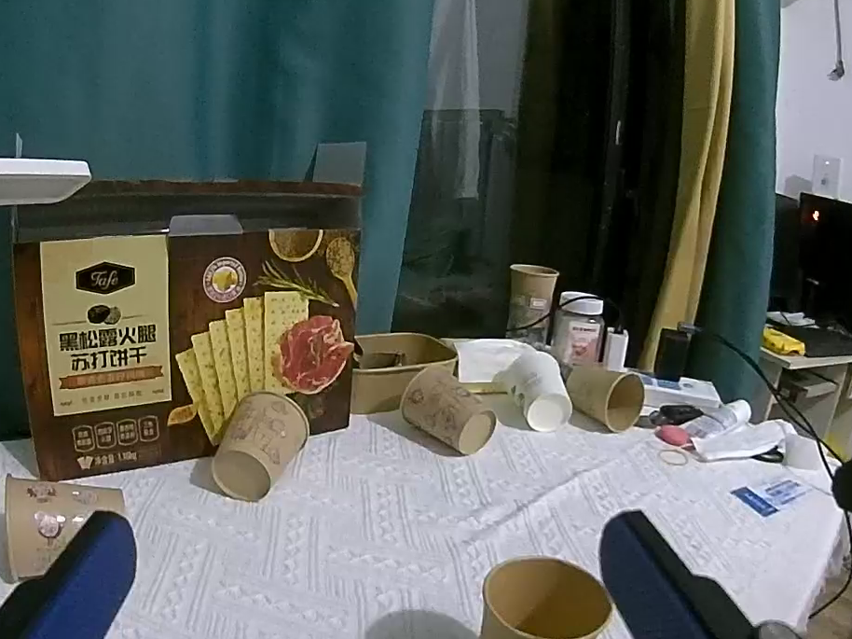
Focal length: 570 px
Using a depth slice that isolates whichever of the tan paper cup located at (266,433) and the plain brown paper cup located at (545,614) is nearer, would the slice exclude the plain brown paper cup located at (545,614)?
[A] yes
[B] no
B
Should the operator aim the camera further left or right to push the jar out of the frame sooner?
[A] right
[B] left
B
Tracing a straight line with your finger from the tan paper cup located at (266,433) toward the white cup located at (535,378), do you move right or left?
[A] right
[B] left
A
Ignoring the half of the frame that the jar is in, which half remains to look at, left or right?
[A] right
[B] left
B
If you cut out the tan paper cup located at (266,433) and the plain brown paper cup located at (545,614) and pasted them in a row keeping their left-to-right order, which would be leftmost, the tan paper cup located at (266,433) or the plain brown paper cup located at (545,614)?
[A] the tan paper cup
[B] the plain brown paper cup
A
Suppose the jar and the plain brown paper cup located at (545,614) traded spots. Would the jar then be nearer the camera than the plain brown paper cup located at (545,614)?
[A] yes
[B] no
A
